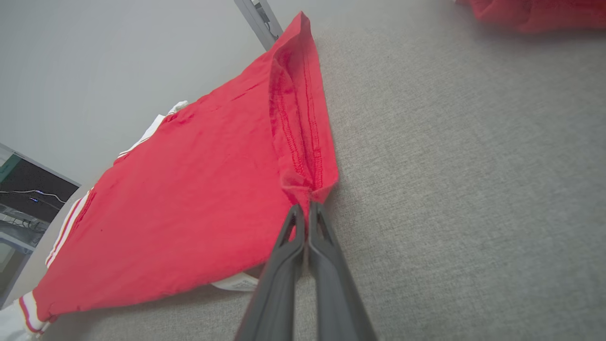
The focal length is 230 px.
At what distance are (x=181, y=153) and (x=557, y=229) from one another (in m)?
0.33

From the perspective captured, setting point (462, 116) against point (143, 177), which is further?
point (143, 177)

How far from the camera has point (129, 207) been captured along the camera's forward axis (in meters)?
0.27

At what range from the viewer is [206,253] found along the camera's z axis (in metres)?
0.17

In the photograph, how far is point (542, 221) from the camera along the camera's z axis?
0.362 ft

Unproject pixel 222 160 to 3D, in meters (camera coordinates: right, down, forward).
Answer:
(-0.082, -0.030, 0.239)

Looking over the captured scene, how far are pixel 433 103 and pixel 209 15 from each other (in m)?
0.66

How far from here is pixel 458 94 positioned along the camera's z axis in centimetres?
16.3

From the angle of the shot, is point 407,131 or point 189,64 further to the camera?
point 189,64

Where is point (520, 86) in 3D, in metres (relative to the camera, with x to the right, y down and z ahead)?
(0.140, -0.066, 0.144)

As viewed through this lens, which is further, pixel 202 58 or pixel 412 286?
pixel 202 58

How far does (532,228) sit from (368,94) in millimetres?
150

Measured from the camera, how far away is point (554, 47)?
144 millimetres

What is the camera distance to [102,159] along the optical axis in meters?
0.86

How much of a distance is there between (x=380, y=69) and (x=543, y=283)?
0.650ft

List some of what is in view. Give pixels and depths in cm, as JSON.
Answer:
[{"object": "small white care label", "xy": [236, 282], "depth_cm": 15.7}]

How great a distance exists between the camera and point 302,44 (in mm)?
287

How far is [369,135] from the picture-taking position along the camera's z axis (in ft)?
0.59
